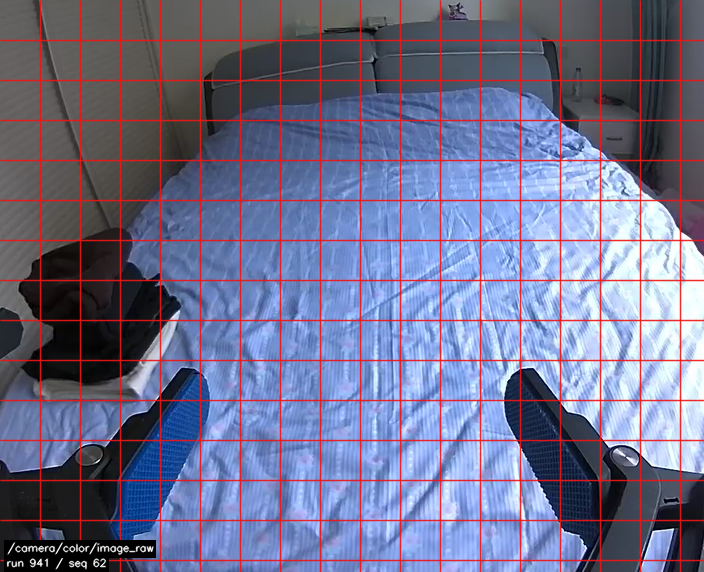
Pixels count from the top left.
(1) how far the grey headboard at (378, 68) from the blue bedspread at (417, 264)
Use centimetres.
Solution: Around 141 cm, point to point.
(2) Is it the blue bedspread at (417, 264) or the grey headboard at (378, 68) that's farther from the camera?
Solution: Farther: the grey headboard
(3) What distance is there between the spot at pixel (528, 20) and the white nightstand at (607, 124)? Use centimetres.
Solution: I'd say 76 cm.
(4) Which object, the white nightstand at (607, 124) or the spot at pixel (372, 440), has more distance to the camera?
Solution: My answer is the white nightstand at (607, 124).
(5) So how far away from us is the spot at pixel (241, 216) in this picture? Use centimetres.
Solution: Close to 116 cm.
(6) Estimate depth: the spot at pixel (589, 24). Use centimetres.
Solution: The camera is 173 cm from the spot at pixel (589, 24).
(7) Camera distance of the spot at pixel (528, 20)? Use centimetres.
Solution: Around 181 cm.
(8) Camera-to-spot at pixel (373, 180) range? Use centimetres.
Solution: The spot at pixel (373, 180) sits about 122 cm away.
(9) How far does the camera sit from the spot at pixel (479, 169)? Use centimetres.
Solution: Maybe 121 cm.
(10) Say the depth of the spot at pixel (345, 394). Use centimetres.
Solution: About 65 cm.
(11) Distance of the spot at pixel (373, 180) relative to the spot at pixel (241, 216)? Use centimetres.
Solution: Straight line: 42 cm.
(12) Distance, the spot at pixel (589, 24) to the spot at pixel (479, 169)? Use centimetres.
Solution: roughly 164 cm
